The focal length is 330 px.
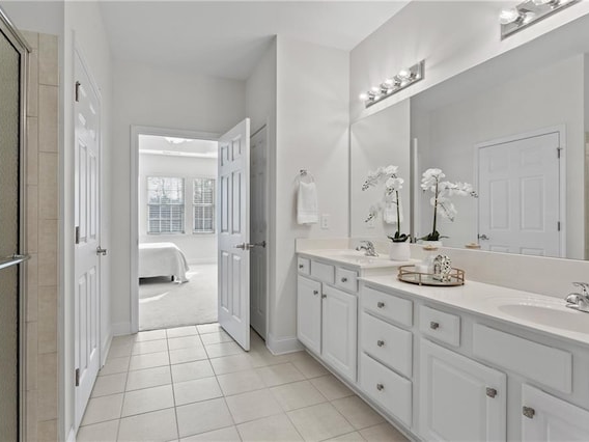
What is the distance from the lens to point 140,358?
110 inches

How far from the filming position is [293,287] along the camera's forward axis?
9.76ft

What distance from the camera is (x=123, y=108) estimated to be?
336 centimetres

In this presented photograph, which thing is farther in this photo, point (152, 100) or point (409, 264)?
point (152, 100)

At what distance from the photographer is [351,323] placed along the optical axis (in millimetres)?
2164

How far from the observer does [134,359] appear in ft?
9.09

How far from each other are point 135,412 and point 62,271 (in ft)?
3.44

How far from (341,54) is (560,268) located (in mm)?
2523

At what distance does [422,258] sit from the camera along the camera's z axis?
2401 millimetres

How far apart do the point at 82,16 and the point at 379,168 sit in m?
2.22

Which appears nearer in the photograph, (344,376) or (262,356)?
(344,376)

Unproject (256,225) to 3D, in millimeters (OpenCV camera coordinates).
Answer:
(-395, 48, 3464)

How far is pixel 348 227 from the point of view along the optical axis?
3176mm

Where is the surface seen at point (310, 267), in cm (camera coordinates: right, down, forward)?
(13, 38, 273)

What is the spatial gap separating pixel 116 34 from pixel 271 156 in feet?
5.55

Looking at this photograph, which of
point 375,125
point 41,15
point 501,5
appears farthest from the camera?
point 375,125

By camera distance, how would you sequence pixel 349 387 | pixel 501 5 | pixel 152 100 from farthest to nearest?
pixel 152 100 → pixel 349 387 → pixel 501 5

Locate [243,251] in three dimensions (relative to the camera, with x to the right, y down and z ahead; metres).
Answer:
(-0.45, 0.27, 2.93)

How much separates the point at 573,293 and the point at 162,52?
356 cm

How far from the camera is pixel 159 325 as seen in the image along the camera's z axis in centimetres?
362

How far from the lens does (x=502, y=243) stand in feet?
6.07

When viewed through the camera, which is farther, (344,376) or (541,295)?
(344,376)

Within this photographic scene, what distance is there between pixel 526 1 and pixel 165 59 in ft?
9.78
